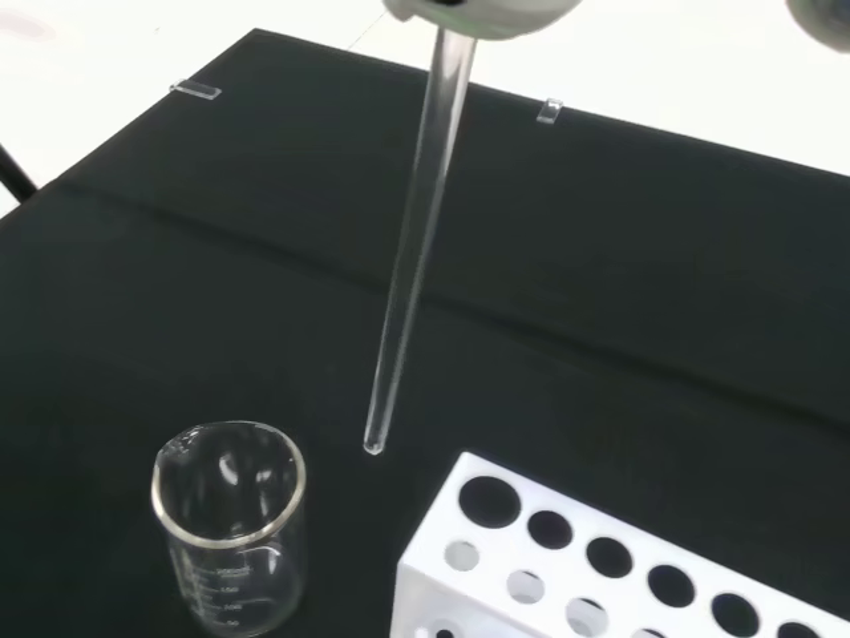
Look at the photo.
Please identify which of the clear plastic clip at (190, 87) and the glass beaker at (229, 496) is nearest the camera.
the glass beaker
